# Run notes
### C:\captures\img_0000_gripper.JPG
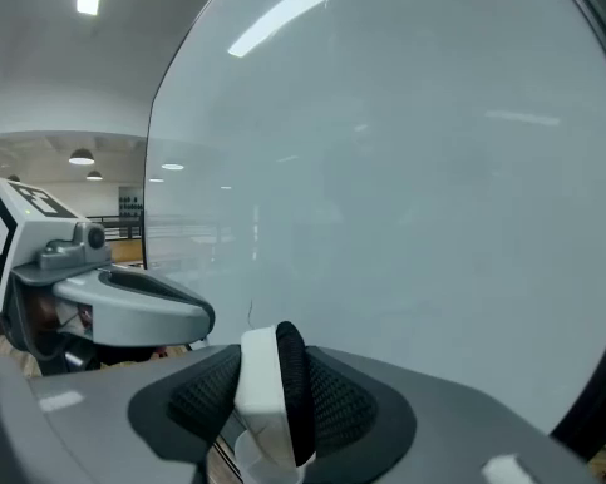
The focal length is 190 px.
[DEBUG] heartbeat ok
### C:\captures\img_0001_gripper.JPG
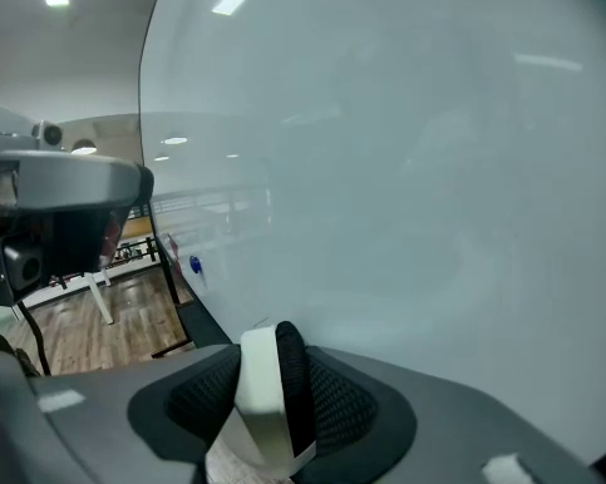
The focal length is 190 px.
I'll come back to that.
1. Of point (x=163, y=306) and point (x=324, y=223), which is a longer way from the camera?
point (x=163, y=306)
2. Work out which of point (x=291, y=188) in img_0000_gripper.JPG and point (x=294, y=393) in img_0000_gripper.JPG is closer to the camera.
point (x=294, y=393) in img_0000_gripper.JPG
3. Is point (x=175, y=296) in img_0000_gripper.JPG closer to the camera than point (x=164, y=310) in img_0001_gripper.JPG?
yes
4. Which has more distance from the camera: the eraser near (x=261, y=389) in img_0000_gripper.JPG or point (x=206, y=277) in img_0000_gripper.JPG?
point (x=206, y=277) in img_0000_gripper.JPG
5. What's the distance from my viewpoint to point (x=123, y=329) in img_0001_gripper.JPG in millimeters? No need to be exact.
1081
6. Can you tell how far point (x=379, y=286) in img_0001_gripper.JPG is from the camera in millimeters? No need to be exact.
68
